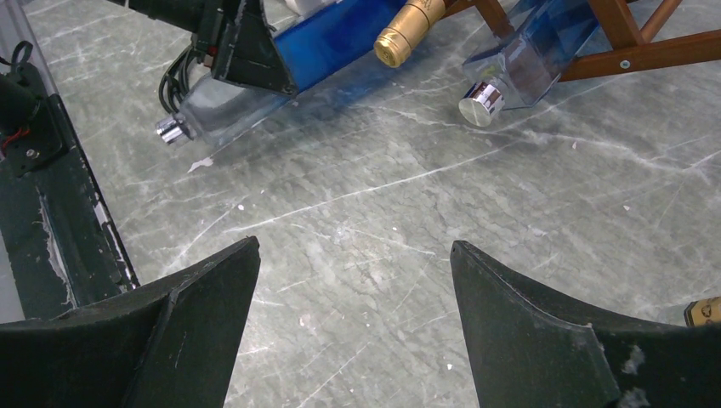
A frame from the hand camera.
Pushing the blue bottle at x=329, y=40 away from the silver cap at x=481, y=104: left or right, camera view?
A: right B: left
B

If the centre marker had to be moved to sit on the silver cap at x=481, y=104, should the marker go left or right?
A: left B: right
B

